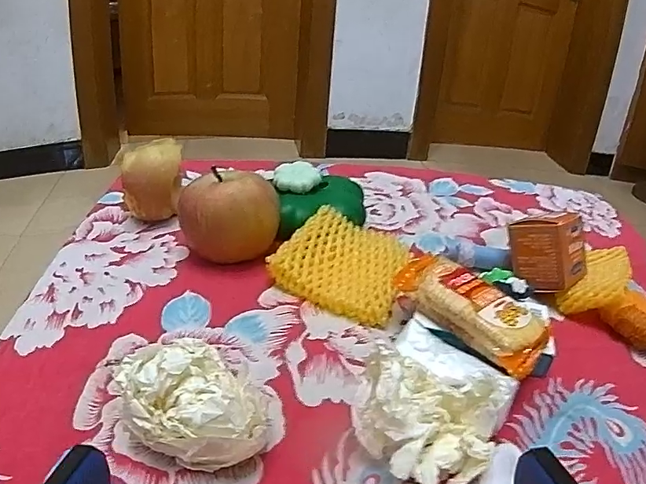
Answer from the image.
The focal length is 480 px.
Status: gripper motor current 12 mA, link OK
How far does the cream crumpled paper ball near (x=196, y=405) sit from the biscuit packet near (x=479, y=314)? (in cm) Just the number. 15.0
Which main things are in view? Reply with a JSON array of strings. ["apple", "crumpled cream-coloured balls", "yellow foam netting", "packaged snack", "small orange box", "green object with a pale top", "floral cloth", "wooden doors"]
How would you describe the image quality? Evenly lit but slightly soft and grainy
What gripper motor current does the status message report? The status message reports a gripper motor current of 12 mA.
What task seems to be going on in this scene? Picking up or sorting tabletop items
